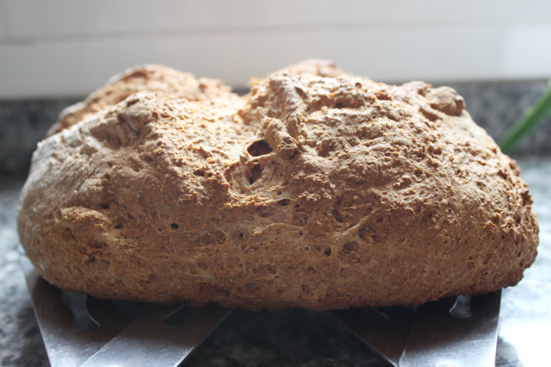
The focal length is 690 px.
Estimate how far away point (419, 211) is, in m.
0.259
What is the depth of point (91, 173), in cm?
28.1
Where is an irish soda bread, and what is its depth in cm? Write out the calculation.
Pixel: (275, 192)
Edges: (27, 188), (531, 200)
Size in the image = sqrt((531 - 27)**2 + (200 - 188)**2) = 504 px
Real size ~ 20.0 cm
Distance = focal length * real size / size in the image = 690 * 20.0 / 504 = 27.4 cm
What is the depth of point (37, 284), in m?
0.308
